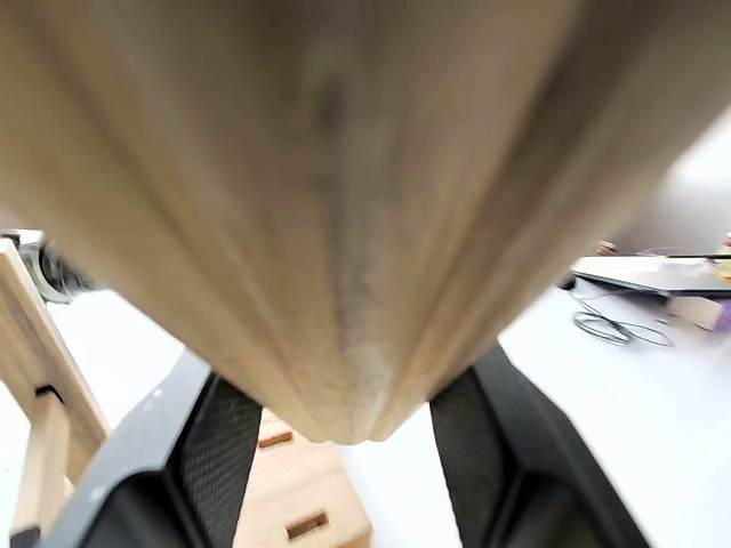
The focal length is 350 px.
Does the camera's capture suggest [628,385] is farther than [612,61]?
Yes

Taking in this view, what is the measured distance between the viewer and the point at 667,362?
1.915ft

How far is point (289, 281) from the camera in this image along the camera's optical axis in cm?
4.9

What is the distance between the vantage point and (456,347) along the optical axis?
0.214 feet

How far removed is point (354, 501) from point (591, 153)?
327 mm

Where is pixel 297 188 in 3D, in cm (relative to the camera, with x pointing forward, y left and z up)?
(3.9, 0.7, 1.2)

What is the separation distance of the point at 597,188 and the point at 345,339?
42 millimetres

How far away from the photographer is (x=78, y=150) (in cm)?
3.6

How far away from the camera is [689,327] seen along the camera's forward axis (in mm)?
707

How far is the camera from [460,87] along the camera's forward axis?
3.4 cm

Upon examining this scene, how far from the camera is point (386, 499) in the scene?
32.8cm

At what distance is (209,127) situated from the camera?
3.5cm

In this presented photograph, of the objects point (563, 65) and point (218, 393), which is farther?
point (218, 393)

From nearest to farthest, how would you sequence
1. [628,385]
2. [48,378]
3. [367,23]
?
[367,23]
[48,378]
[628,385]

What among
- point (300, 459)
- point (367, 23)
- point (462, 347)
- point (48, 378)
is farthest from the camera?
point (300, 459)

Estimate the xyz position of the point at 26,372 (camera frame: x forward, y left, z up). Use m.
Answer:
(0.203, 0.194, -0.046)

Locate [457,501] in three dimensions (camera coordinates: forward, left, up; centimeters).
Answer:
(7.3, -2.1, -4.3)

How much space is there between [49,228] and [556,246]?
65mm

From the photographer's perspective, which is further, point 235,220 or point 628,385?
point 628,385

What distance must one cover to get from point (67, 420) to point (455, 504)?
0.818 feet

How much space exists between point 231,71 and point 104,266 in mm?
31

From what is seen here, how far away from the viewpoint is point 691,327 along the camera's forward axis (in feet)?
2.33

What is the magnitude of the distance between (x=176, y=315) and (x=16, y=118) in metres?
0.03
